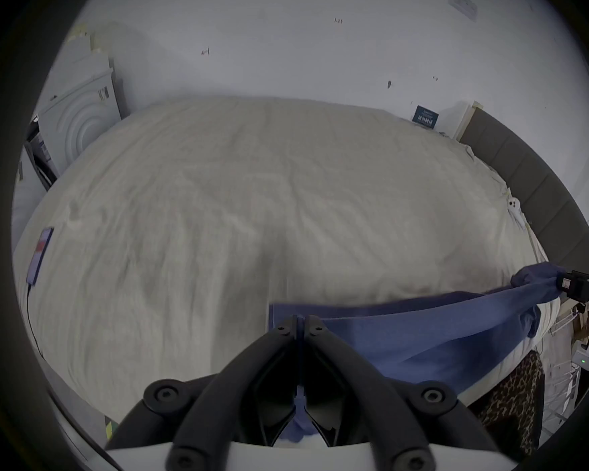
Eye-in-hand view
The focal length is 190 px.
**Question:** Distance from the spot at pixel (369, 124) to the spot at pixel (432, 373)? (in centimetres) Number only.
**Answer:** 79.3

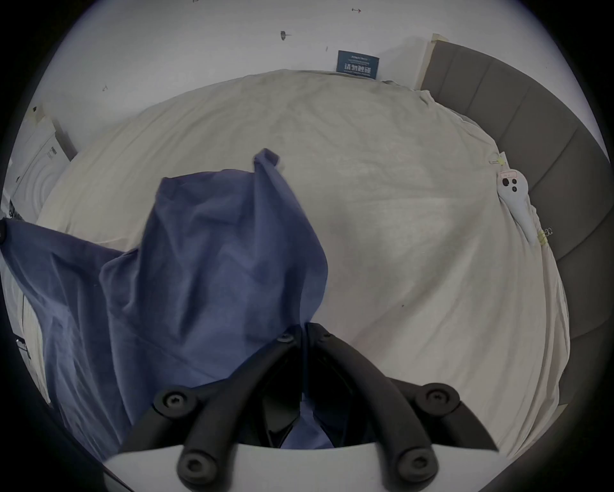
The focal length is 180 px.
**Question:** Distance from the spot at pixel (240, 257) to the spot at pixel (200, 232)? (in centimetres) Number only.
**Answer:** 4.7

